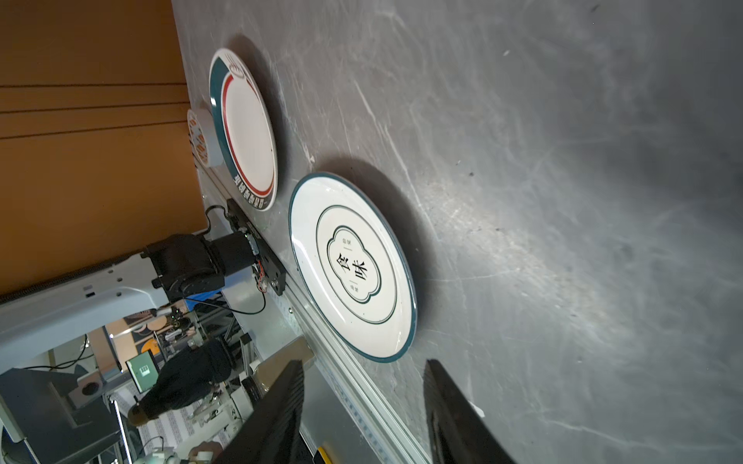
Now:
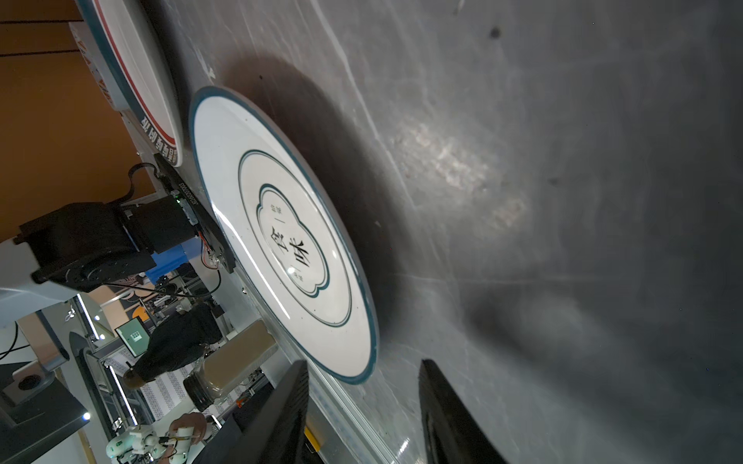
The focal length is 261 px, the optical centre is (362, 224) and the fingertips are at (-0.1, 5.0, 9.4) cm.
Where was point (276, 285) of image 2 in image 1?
[333, 297]
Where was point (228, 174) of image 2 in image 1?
[310, 219]
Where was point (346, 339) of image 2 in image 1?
[387, 331]
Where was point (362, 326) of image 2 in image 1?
[404, 318]
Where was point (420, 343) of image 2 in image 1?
[440, 325]
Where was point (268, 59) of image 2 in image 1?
[359, 161]
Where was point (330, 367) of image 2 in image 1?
[371, 354]
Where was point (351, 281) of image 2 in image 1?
[398, 286]
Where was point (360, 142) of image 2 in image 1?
[410, 207]
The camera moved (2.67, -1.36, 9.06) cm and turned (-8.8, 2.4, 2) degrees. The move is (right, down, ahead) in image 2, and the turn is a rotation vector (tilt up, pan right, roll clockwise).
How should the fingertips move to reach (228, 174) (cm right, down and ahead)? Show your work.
Same point in image 1: (310, 219)
Lens distortion: small
Corrected for the turn = (310, 219) rotated by (8.8, -2.4, -2) degrees = (297, 180)
Parallax in x = 297 − 228 = 69 px
Pixels from centre = 297 − 362 = -65 px
Depth = (focal length × move right − pixels from centre × move ahead) / parallax = (261 × 2.67 − (-65) × 9.06) / 69 = (696.87 − (-588.9)) / 69 = 1285.77 / 69 = 18.6 cm
Right of the camera ≈ -9.5 cm
Down from the camera ≈ -3.3 cm
Offset = (right, down, depth) − fingertips = (-9.5, -3.3, 18.6) − (-0.1, 5.0, 9.4) = (-9.4, -8.3, 9.2) cm
Would the fingertips close on that exact spot? no
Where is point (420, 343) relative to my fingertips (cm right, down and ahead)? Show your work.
Same point in image 1: (440, 325)
Lens distortion: small
Corrected for the turn = (440, 325) rotated by (8.8, -2.4, -2) degrees = (428, 278)
Parallax in y = 278 − 343 = -65 px
Pixels from centre = 278 − 224 = 54 px
Depth = (focal length × move down − pixels from centre × move ahead) / parallax = (261 × (-1.36) − 54 × 9.06) / (-65) = (-354.96 − 489.24) / (-65) = -844.2 / (-65) = 13.0 cm
Right of the camera ≈ 2.9 cm
Down from the camera ≈ 5.5 cm
Offset = (right, down, depth) − fingertips = (2.9, 5.5, 13.0) − (-0.1, 5.0, 9.4) = (3.0, 0.5, 3.6) cm
Would the fingertips close on that exact spot? no
